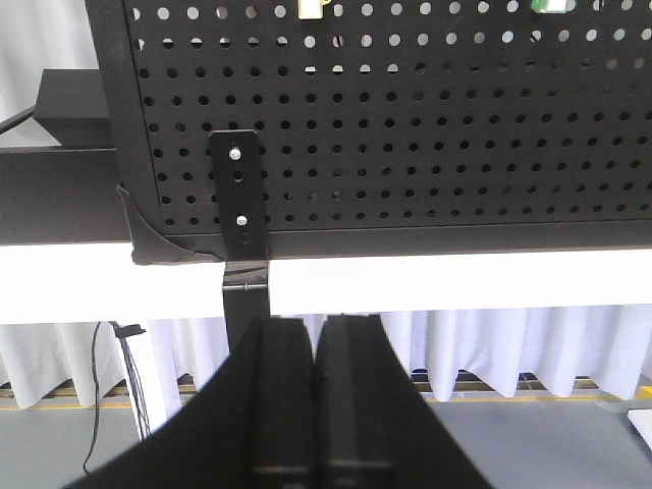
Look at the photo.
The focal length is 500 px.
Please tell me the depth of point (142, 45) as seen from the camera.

roughly 289 mm

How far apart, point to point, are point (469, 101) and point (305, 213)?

roughly 128 mm

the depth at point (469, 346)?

roughly 1291 mm

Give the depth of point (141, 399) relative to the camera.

roughly 734 mm

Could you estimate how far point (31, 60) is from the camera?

roughly 999 mm

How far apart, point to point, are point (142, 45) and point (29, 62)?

roughly 873 mm

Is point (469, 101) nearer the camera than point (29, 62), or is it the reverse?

point (469, 101)

